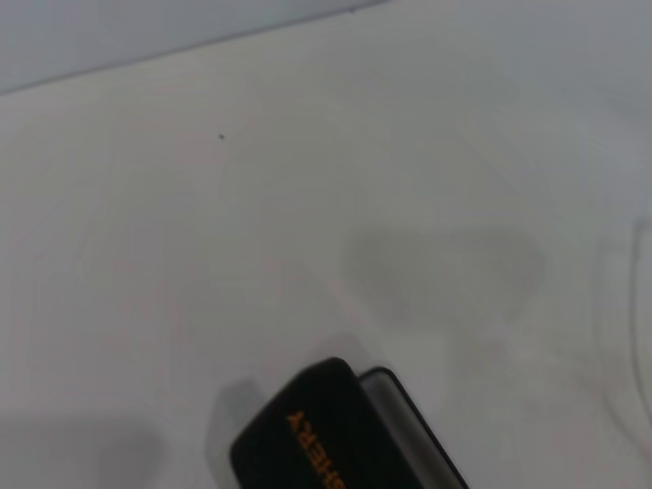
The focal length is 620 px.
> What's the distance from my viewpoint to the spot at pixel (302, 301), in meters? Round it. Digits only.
0.31
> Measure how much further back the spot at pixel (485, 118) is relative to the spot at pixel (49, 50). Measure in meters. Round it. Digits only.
0.06
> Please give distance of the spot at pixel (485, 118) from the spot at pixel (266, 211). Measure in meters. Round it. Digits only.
0.16
